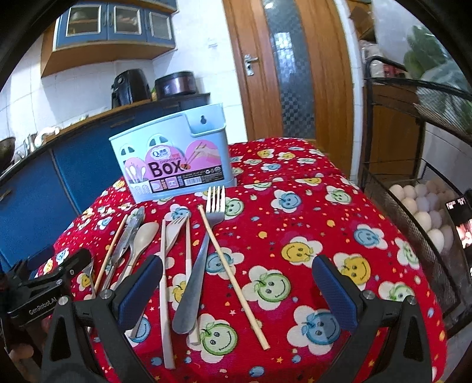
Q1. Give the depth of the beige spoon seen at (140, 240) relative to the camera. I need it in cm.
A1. 20.0 centimetres

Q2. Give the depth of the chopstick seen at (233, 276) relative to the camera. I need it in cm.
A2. 14.3 centimetres

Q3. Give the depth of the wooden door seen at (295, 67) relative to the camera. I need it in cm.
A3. 97.6 centimetres

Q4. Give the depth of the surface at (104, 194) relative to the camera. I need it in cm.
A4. 41.0 centimetres

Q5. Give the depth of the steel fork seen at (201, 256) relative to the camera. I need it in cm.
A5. 17.3 centimetres

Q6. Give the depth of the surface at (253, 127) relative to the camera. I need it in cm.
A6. 135.2 centimetres

